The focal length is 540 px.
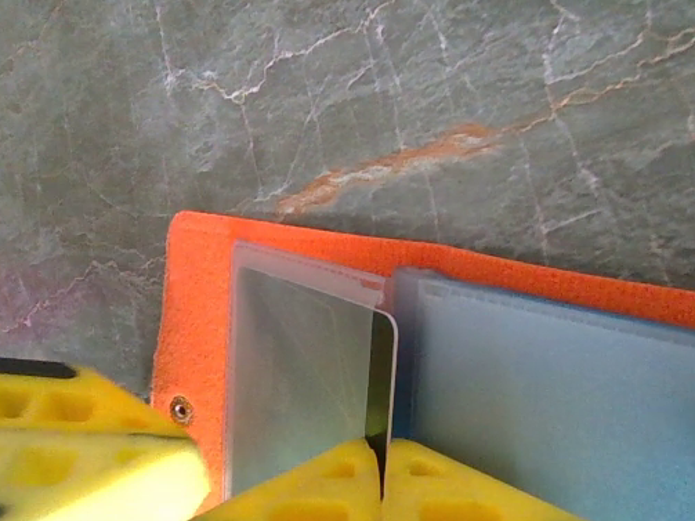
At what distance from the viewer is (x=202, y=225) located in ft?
0.448

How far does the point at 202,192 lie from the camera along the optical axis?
0.137 metres

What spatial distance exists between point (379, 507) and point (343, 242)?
56mm

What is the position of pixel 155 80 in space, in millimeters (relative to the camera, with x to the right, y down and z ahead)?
(-50, -47, 145)

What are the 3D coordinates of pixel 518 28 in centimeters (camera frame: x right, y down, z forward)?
(2.9, -3.9, 8.8)

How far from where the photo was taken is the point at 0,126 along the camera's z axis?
19.7 centimetres

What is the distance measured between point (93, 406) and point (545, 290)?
0.328ft

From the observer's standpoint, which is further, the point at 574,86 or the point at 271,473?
the point at 271,473

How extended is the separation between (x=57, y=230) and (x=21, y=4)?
7.4cm

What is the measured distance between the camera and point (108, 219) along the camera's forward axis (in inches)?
6.37

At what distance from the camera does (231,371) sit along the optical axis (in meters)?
0.131

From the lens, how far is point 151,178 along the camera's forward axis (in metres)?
0.149

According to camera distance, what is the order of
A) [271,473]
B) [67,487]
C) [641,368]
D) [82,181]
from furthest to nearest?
1. [82,181]
2. [271,473]
3. [67,487]
4. [641,368]

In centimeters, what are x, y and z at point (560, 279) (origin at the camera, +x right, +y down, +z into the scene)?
(3.5, 0.3, 8.6)

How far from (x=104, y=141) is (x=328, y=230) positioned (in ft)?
0.279

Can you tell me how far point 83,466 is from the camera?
0.104 metres

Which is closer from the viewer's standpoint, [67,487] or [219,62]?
[67,487]

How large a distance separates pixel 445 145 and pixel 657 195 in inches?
1.43

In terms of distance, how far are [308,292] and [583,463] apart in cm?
5.9

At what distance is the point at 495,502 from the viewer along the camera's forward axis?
0.225 ft

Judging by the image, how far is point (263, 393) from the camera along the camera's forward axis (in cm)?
12.2

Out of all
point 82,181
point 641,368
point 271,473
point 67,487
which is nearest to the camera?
point 641,368

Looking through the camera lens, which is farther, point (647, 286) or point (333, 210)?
point (333, 210)
